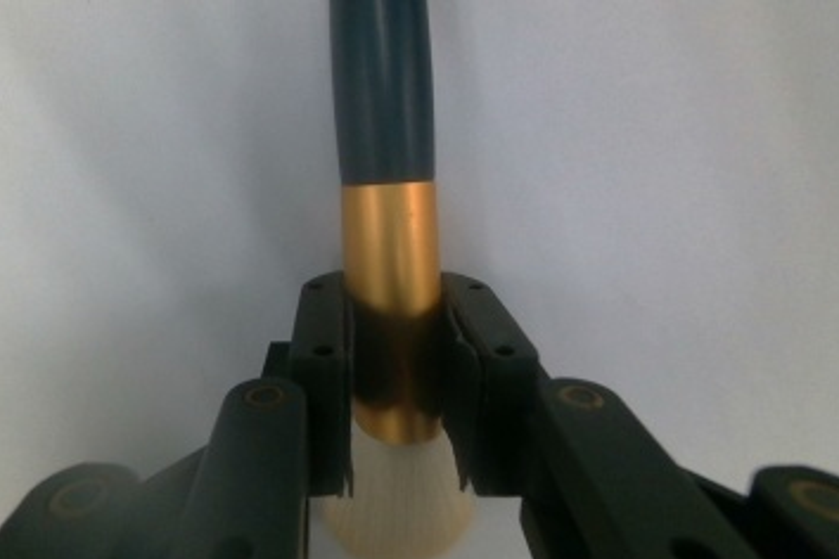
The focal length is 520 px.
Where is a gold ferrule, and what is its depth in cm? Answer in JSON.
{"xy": [389, 209], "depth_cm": 7.4}
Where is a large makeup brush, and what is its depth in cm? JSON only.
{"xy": [396, 524], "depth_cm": 7.8}
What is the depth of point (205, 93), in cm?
9.7
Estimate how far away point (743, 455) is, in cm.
11.7
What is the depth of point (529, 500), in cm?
6.9
